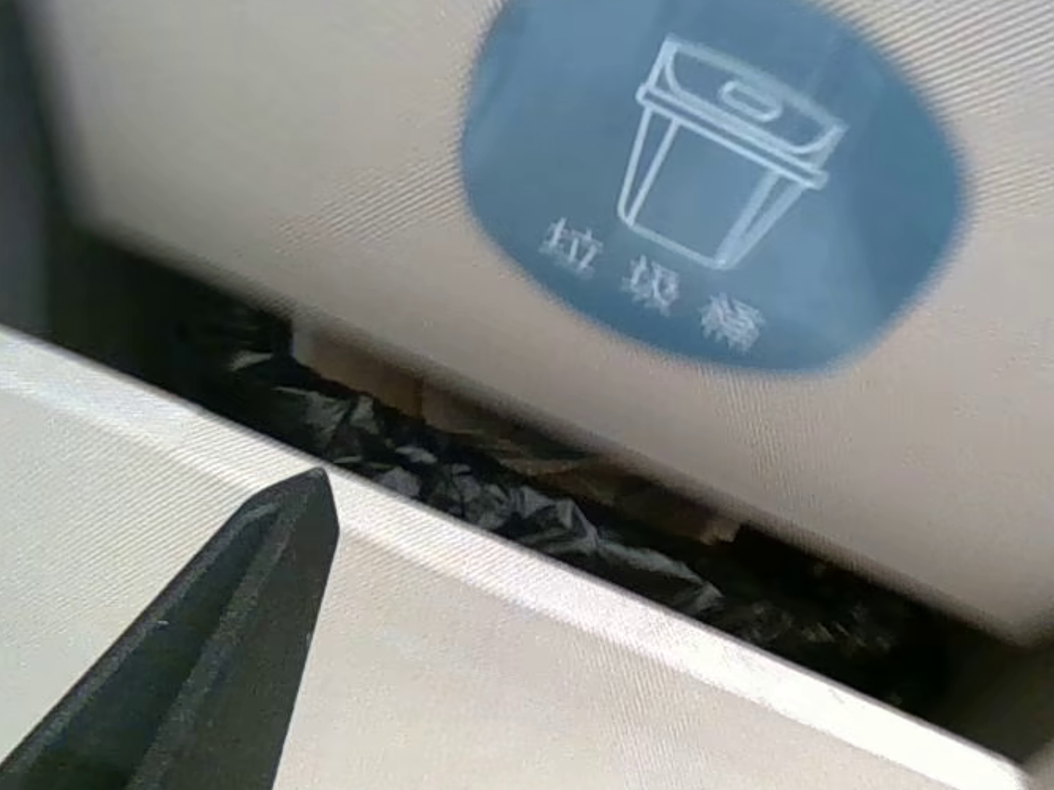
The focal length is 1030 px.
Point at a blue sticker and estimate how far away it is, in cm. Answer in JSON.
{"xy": [711, 166], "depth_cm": 18.2}
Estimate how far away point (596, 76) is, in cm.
17.2
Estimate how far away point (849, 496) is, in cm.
23.8
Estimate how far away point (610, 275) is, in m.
0.20
